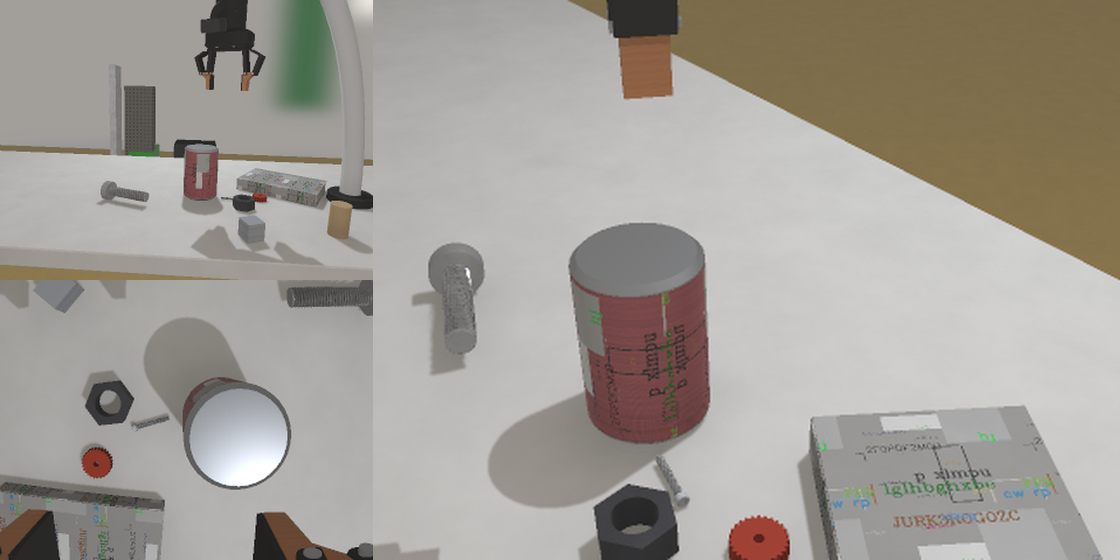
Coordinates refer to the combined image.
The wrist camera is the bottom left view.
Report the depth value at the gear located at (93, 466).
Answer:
332 mm
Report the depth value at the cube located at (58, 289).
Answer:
286 mm
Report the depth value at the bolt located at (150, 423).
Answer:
331 mm
